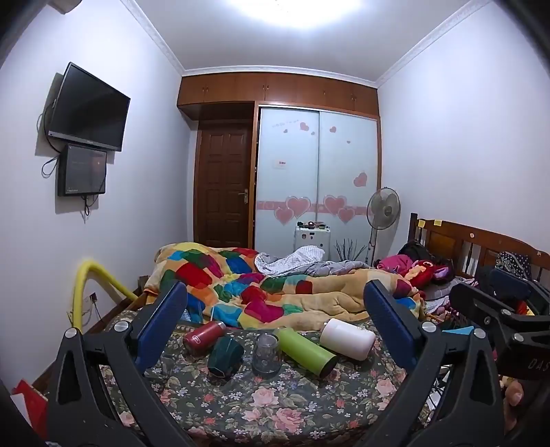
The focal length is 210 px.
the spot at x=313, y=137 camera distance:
2.25 meters
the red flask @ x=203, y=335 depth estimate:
0.45 meters
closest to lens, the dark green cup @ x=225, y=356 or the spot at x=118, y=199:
the dark green cup @ x=225, y=356
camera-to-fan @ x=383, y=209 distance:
1.83 meters
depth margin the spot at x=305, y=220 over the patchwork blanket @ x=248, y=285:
1.37 meters
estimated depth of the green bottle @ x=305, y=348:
0.42 meters
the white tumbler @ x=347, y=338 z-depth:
0.43 meters
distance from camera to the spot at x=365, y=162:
2.29 meters
